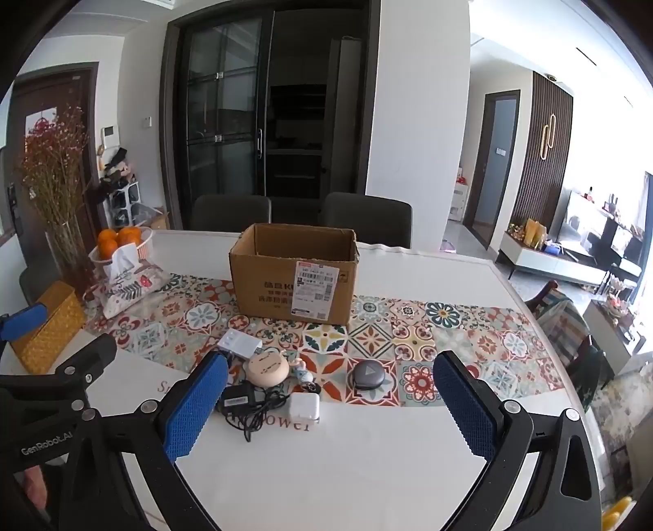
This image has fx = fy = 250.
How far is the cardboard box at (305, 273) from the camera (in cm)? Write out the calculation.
True size ~ 23.4 cm
Edges: (230, 267), (355, 277)
Size in pixels = sqrt((355 - 230)**2 + (277 - 267)**2) = 125 px
Depth = focal length * true size / size in pixels = 250 * 23.4 / 125 = 46.8 cm
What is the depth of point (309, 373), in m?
0.390
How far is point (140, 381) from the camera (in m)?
0.343
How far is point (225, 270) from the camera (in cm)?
66.7
